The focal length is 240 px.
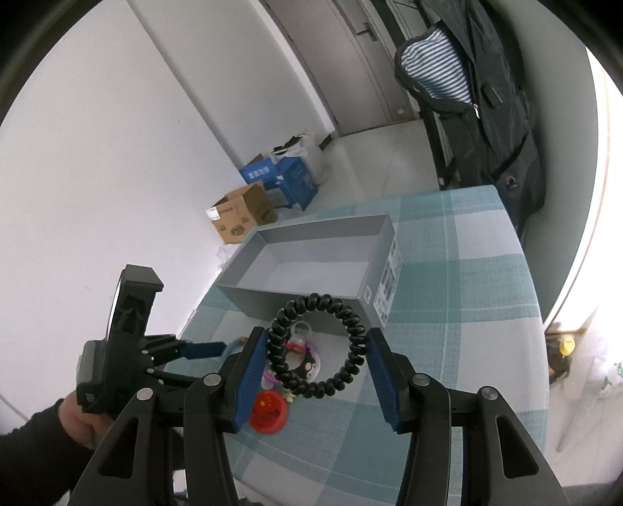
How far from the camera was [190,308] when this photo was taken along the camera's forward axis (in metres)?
1.03

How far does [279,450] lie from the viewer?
154 mm

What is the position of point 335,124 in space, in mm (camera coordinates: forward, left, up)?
(2178, -175, 1518)

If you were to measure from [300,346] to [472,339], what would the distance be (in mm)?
141

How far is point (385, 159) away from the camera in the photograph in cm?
143.1

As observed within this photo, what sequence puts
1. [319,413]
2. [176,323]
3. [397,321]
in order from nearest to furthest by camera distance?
1. [319,413]
2. [397,321]
3. [176,323]

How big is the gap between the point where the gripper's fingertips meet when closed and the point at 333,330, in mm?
84

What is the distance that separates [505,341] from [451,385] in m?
0.05

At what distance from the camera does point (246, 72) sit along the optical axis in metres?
1.26

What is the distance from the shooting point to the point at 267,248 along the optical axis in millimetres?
321

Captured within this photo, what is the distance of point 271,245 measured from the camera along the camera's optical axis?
0.32 meters

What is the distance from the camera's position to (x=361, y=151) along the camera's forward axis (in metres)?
1.70

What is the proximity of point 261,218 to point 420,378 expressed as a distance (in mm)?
1053

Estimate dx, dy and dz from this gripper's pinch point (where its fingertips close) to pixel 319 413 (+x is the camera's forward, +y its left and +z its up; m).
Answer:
(0.038, 0.000, -0.079)

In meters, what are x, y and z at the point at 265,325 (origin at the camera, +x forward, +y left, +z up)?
(0.268, 0.061, -0.064)

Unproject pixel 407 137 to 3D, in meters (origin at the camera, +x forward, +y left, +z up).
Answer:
(1.572, -0.690, 1.026)

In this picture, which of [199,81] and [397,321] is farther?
[199,81]

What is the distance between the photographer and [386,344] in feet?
0.31

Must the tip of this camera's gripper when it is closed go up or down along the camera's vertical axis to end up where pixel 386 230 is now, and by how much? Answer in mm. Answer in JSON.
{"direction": "up", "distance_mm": 70}

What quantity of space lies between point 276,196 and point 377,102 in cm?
152.5

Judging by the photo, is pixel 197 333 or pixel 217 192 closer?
pixel 197 333

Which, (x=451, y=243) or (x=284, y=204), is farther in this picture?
(x=284, y=204)

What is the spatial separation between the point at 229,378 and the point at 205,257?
1.16 m

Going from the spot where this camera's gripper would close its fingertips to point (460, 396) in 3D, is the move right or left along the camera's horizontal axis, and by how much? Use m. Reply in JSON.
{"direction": "right", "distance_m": 0.047}

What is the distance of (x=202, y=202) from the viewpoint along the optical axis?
108.4 centimetres

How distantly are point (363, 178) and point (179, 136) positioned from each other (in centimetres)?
107.1

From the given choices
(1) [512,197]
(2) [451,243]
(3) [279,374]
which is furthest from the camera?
(1) [512,197]
